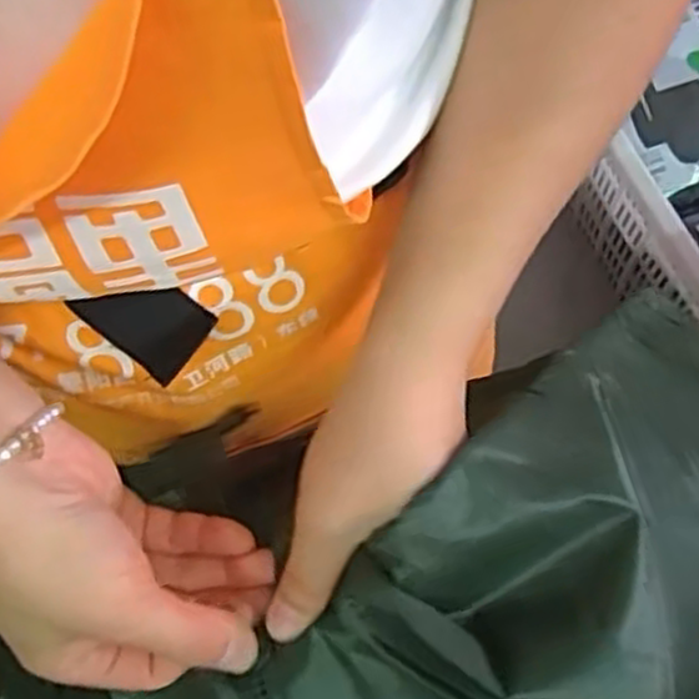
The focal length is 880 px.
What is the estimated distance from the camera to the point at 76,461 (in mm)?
311

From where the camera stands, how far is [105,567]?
0.969 ft

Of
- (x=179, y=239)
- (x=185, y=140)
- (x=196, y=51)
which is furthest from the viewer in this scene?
(x=179, y=239)

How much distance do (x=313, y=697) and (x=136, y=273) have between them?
0.162m

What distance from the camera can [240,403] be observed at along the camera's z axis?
0.373 meters

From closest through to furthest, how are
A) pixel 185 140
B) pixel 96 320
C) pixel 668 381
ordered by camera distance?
pixel 185 140, pixel 96 320, pixel 668 381

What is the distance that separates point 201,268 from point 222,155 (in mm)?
56

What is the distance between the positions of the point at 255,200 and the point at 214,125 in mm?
32

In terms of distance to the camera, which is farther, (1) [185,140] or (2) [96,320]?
(2) [96,320]

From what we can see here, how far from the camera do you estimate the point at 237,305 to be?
340 millimetres

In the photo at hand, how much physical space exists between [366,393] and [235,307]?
0.066 m

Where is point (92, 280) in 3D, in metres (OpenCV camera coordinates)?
(-0.079, -0.022, 0.278)

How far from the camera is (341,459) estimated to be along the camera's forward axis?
0.309 m

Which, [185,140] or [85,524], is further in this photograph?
[85,524]

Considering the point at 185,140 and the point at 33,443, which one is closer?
the point at 185,140

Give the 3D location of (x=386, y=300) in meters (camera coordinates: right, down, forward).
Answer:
(0.013, -0.018, 0.313)

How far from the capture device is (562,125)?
30.3 centimetres

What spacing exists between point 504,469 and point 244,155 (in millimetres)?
144

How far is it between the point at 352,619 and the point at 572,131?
0.187 meters

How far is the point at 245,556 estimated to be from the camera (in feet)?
1.112

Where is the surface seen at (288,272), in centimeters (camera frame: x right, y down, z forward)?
(-2.3, -3.0, 34.3)

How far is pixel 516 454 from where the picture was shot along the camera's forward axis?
312 millimetres

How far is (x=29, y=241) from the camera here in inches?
10.29
